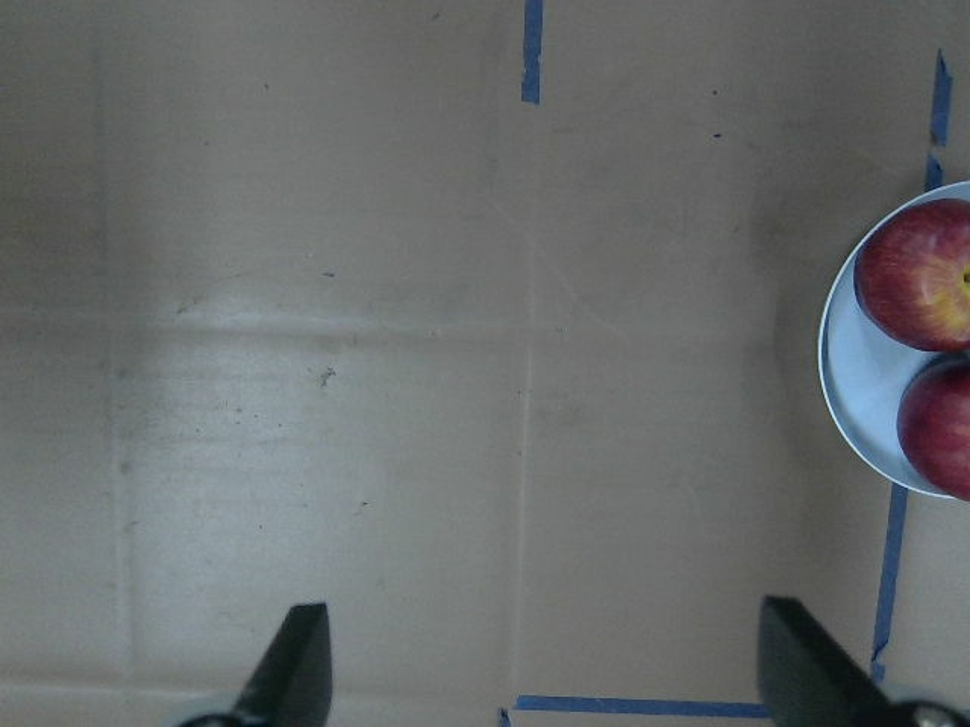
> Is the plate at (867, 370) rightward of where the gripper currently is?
yes
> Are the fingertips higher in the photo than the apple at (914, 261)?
no
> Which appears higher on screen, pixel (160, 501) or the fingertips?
pixel (160, 501)
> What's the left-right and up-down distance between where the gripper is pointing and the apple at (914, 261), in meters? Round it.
right: 0.20, then up: 0.09
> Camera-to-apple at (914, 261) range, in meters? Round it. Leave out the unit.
0.35
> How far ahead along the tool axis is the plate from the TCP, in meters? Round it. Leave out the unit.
0.26
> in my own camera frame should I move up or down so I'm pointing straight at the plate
up
